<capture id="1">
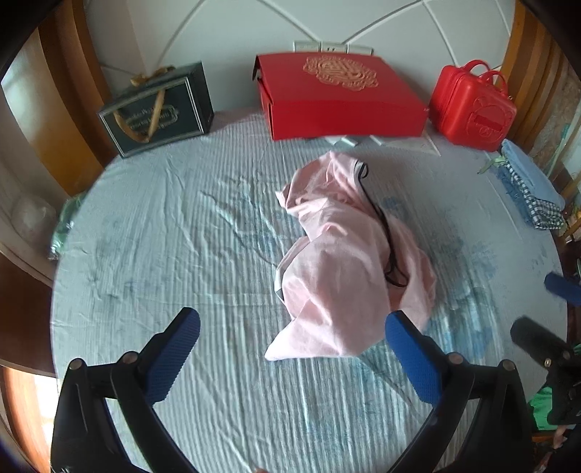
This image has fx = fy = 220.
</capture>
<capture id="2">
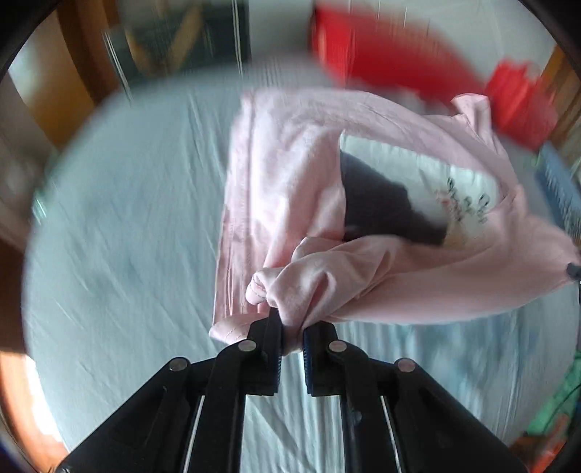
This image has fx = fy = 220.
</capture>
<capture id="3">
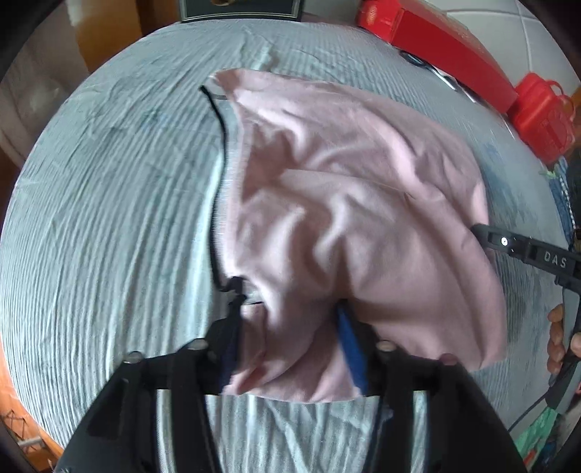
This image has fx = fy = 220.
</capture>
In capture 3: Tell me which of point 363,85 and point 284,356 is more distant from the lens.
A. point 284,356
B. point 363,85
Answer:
B
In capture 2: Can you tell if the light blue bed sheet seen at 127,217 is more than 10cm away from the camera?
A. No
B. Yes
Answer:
B
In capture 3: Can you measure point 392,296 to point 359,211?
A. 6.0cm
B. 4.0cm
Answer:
A
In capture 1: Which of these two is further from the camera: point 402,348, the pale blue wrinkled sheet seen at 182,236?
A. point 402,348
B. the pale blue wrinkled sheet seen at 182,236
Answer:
B
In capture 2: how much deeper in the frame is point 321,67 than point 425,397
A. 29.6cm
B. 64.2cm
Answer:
A
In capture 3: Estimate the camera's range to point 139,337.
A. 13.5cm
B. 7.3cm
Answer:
A
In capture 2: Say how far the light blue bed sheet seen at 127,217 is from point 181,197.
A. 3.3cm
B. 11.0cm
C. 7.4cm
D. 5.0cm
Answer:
C
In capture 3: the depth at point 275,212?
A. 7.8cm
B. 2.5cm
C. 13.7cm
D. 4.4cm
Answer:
C
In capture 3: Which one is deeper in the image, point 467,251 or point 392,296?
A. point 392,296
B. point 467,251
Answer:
B
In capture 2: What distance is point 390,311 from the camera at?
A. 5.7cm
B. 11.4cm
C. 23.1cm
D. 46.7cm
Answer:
B
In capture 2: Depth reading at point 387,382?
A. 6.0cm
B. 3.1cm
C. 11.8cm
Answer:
A
